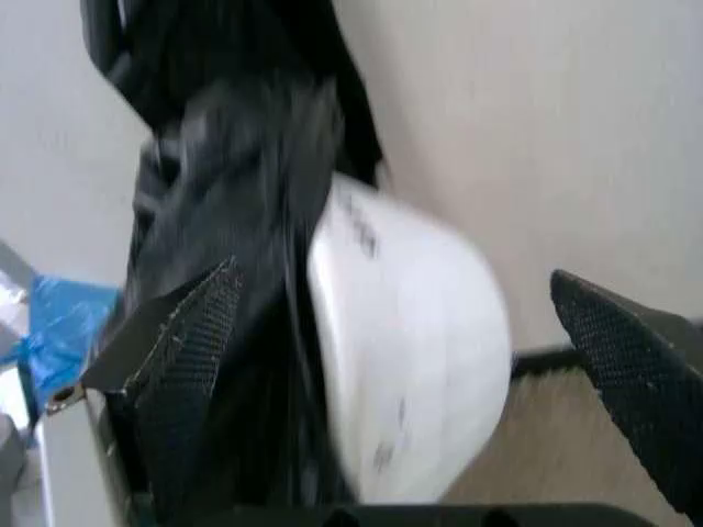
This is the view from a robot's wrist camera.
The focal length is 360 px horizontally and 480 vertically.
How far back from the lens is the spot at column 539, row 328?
0.584 m
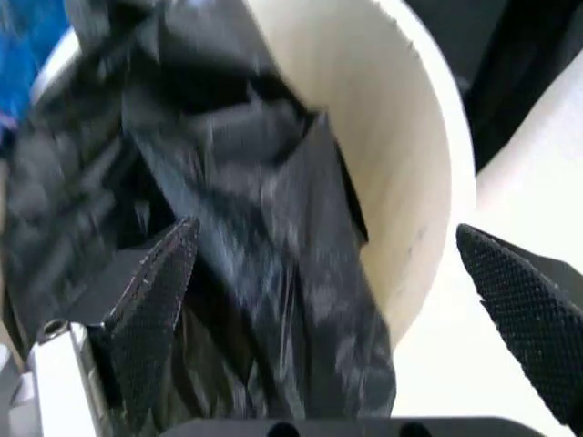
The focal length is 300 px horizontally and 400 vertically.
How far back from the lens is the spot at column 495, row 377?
0.381 m
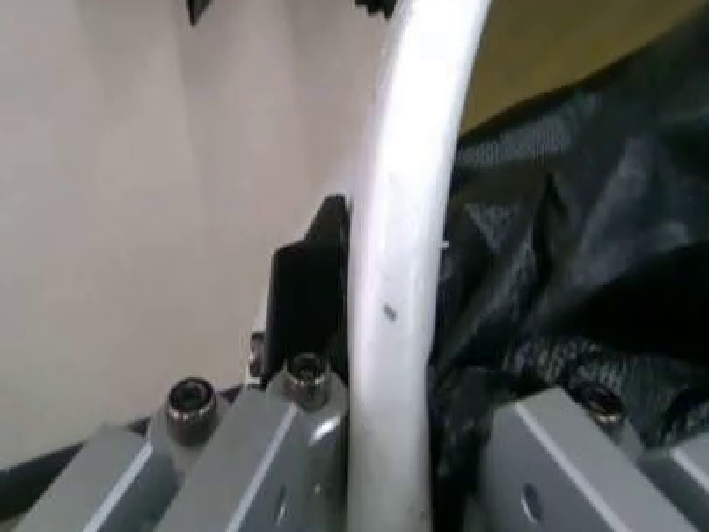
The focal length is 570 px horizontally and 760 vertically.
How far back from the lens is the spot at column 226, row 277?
0.458 m
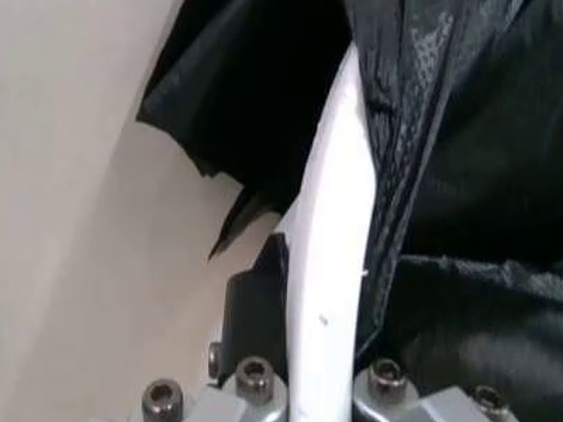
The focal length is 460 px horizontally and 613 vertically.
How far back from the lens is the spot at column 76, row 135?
0.273 m
